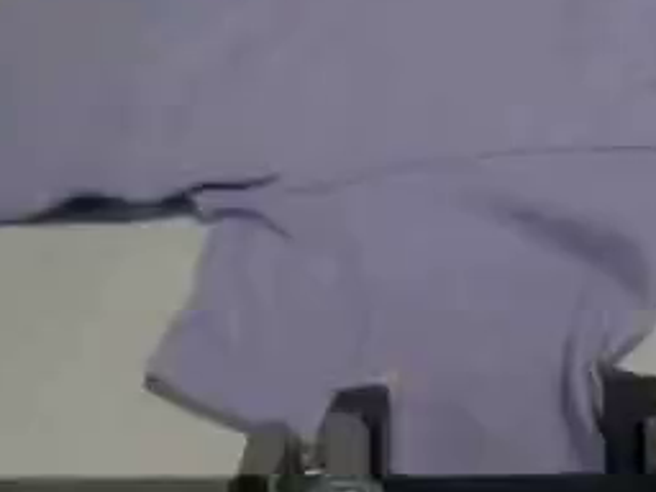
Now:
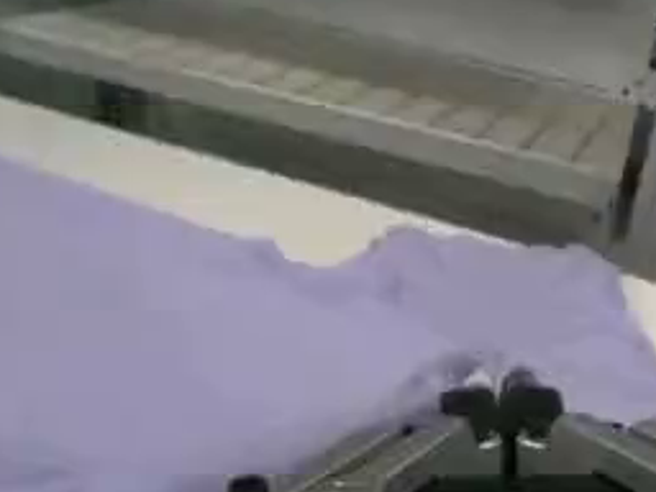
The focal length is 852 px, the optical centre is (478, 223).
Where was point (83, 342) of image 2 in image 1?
[246, 22]
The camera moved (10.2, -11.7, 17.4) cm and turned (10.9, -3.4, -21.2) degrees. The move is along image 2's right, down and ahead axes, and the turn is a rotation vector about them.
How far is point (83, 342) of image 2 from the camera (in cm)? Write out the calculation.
In image 1: (246, 22)
Lens distortion: small
Without the rotation = (246, 22) rotated by (-10.9, 3.4, 21.2) degrees = (360, 128)
Shift in x = 360 − 83 = 277 px
Pixels from centre = 360 − 478 = -118 px
Depth = (focal length × move right − pixels from centre × move ahead) / shift = (852 × 10.2 − (-118) × 17.4) / 277 = (8690.4 − (-2053.2)) / 277 = 10743.6 / 277 = 38.8 cm
